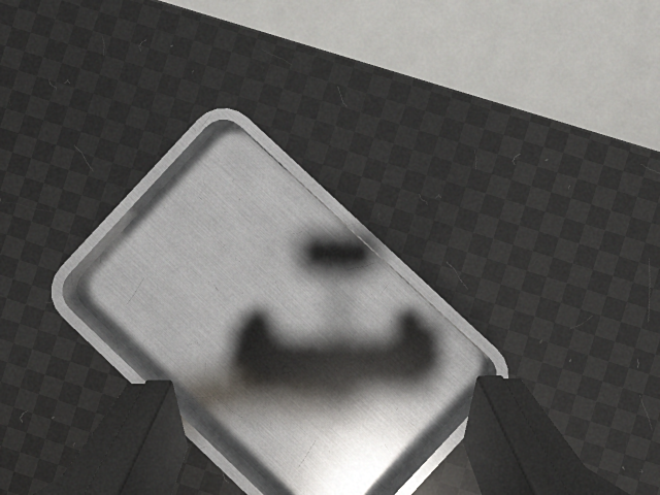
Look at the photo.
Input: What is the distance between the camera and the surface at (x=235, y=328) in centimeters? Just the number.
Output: 15.1
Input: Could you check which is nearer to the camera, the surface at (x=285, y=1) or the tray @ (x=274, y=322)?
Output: tray @ (x=274, y=322)
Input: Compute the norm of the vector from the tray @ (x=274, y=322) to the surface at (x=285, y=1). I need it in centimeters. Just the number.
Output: 106.3
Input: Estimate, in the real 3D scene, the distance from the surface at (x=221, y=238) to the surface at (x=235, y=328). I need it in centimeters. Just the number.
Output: 3.5
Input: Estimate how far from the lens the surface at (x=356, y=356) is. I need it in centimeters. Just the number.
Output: 15.0
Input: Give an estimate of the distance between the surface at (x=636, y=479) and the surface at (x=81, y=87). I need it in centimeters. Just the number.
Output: 26.8
